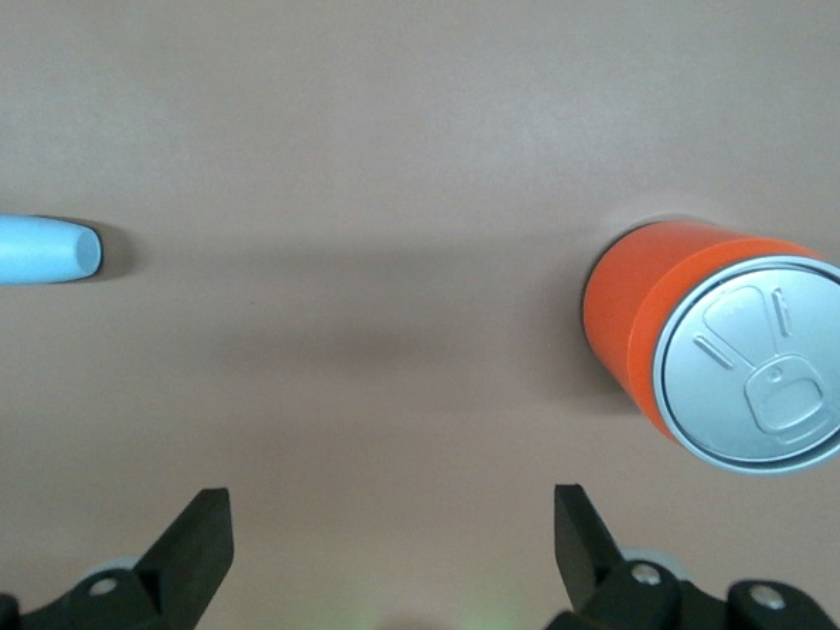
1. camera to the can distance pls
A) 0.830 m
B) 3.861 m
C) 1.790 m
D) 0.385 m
D
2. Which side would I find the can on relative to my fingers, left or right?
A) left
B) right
B
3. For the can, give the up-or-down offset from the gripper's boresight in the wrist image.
Up by 0.003 m
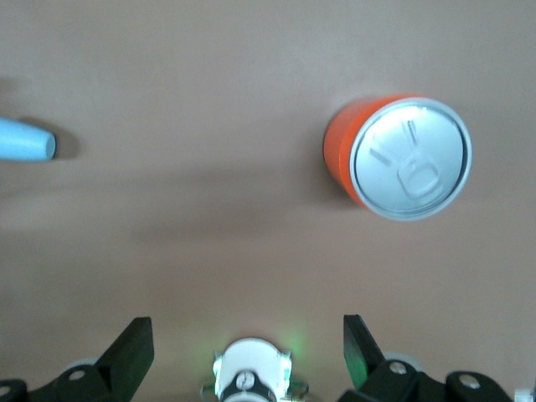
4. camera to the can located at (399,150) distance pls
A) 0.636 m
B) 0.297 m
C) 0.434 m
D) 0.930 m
C
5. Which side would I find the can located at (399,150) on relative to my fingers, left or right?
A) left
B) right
B
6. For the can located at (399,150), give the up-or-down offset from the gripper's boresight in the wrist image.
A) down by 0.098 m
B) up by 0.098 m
B
